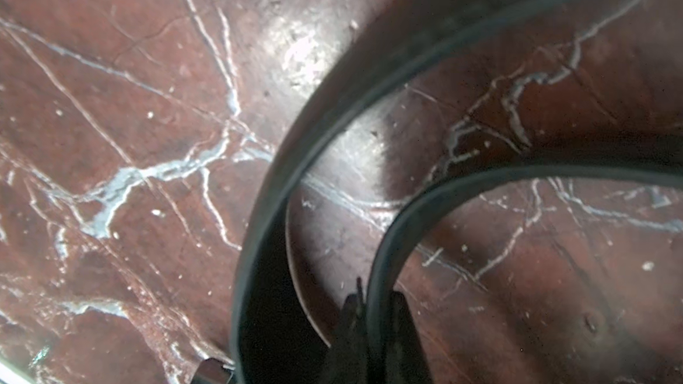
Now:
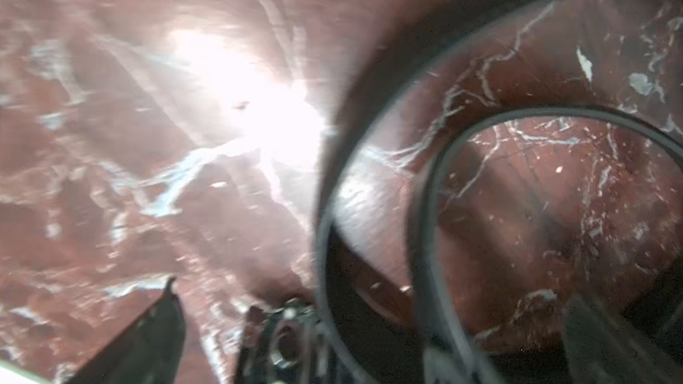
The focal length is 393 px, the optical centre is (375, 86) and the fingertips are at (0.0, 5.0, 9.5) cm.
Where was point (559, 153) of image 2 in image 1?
[648, 241]
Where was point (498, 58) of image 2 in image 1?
[541, 79]
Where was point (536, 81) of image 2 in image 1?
[610, 123]
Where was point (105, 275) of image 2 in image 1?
[59, 289]
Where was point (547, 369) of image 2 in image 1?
out of view
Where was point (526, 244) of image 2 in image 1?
[585, 361]
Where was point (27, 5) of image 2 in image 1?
out of view
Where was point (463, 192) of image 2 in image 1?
[483, 273]
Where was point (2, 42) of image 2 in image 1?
out of view
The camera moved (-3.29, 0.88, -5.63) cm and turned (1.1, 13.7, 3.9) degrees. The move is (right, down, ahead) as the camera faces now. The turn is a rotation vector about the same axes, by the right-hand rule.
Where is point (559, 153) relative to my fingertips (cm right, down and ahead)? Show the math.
Match in image 1: (648, 241)
Lens distortion: small
Corrected for the turn = (648, 241) rotated by (-1.1, -13.7, -3.9) degrees = (536, 216)
Shift in y = 216 − 153 = 63 px
Pixels from centre = 216 − 86 = 130 px
Depth = (focal length × move down − pixels from centre × move ahead) / shift = (393 × 0.88 − 130 × (-5.63)) / 63 = (345.84 − (-731.9)) / 63 = 1077.74 / 63 = 17.1 cm
Right of the camera ≈ 8.0 cm
Down from the camera ≈ 2.7 cm
From the fingertips = (right, down, depth) − fingertips = (8.0, 2.7, 17.1) − (0.0, 5.0, 9.5) = (8.0, -2.3, 7.6) cm
Between the fingers? no
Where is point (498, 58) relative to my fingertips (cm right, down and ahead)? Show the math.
Match in image 1: (541, 79)
Lens distortion: small
Corrected for the turn = (541, 79) rotated by (-1.1, -13.7, -3.9) degrees = (438, 79)
Shift in x = 438 − 498 = -60 px
Pixels from centre = 438 − 375 = 63 px
Depth = (focal length × move right − pixels from centre × move ahead) / shift = (393 × (-3.29) − 63 × (-5.63)) / (-60) = (-1292.97 − (-354.69)) / (-60) = -938.28 / (-60) = 15.6 cm
Right of the camera = (x − centre x) × depth / focal length = (498 − 375) × 15.6 / 393 = 4.9 cm
Down from the camera = (y − centre y) × depth / focal length = (58 − 86) × 15.6 / 393 = -1.1 cm
From the fingertips = (right, down, depth) − fingertips = (4.9, -1.1, 15.6) − (0.0, 5.0, 9.5) = (4.9, -6.1, 6.1) cm
Between the fingers? no
